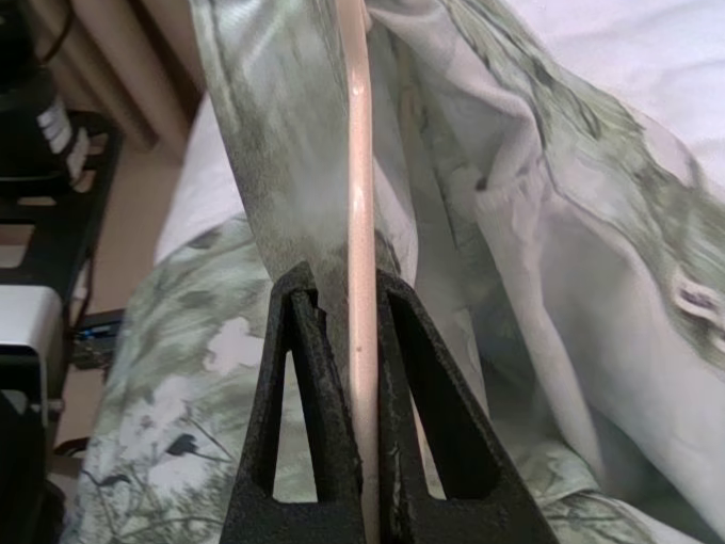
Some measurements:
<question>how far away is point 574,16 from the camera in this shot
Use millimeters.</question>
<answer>The camera is 511 millimeters from point 574,16.</answer>
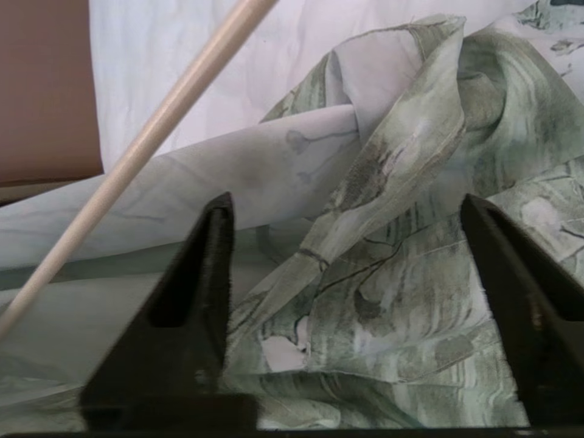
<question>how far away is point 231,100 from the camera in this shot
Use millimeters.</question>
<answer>The camera is 419 millimeters from point 231,100.</answer>
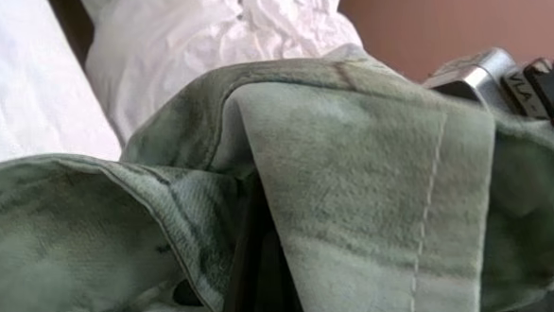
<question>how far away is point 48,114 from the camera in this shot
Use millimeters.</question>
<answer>The camera is 699 millimeters from point 48,114.</answer>
